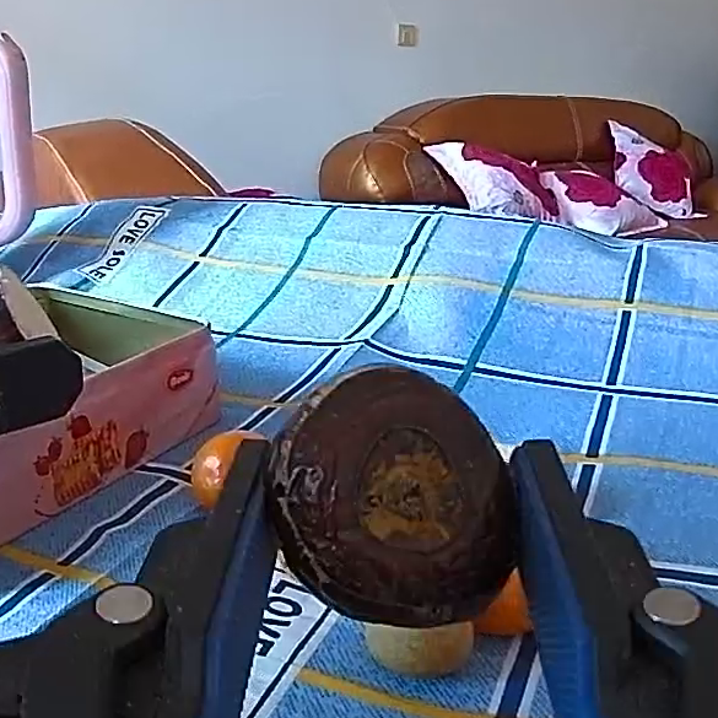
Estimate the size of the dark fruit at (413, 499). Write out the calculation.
Real size ≈ 3.5 cm
Edges: (319, 599), (483, 426)
Apparent size = √((483 - 319)² + (599 - 426)²) = 238 px
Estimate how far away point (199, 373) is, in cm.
34.0
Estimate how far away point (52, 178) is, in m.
1.382
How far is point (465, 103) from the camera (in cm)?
296.4
